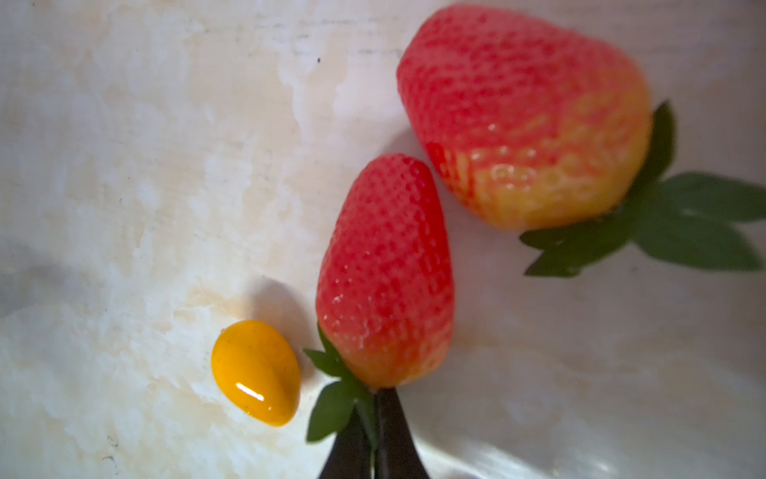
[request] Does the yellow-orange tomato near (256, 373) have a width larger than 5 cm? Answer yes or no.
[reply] No.
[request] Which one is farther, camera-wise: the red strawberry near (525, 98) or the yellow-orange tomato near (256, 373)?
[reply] The yellow-orange tomato.
